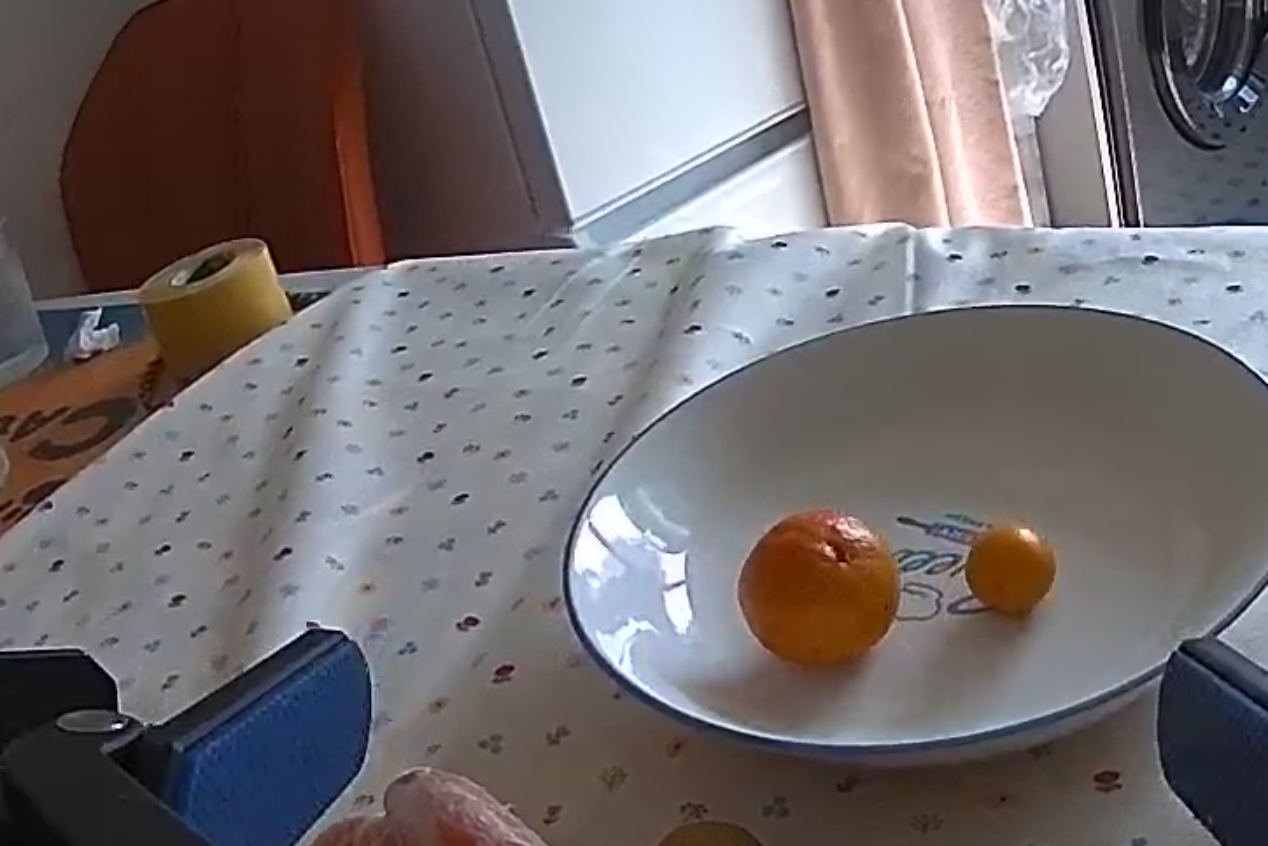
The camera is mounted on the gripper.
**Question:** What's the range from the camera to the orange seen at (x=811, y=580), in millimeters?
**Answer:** ~338 mm

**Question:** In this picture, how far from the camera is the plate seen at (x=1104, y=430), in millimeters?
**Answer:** ~395 mm

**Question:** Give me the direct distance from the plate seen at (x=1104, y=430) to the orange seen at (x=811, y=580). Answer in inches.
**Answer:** ~4.5 in

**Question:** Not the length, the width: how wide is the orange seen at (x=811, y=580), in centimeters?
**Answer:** ~4.2 cm

